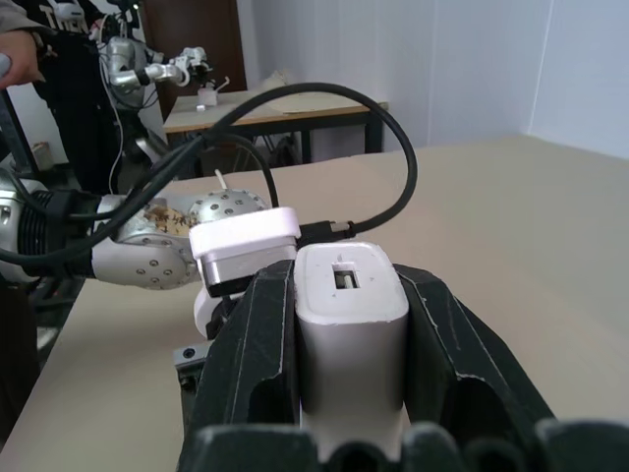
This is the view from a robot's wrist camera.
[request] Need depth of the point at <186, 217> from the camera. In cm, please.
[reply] 26 centimetres
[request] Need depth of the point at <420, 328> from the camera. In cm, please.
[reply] 7 centimetres
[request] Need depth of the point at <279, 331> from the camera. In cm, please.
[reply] 6 centimetres
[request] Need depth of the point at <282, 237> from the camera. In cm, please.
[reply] 16 centimetres
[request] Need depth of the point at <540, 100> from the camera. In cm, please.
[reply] 77 centimetres
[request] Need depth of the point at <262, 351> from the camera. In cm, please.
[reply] 6 centimetres
